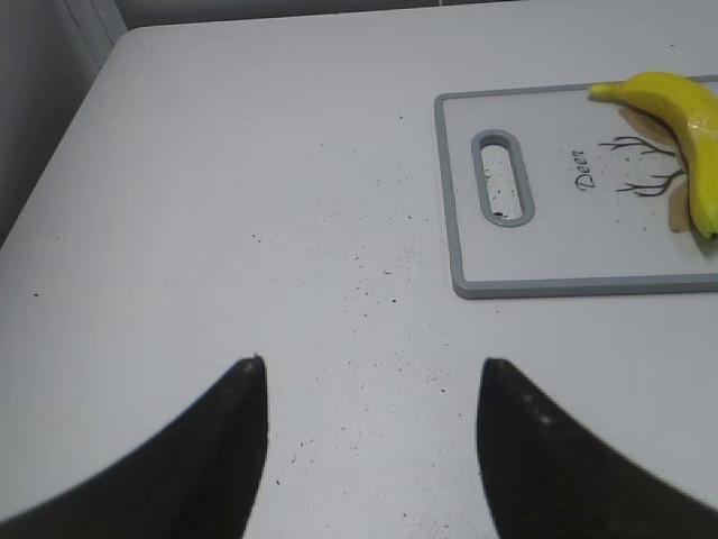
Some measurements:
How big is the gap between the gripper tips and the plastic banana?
The separation between the fingertips and the plastic banana measures 0.439 meters.

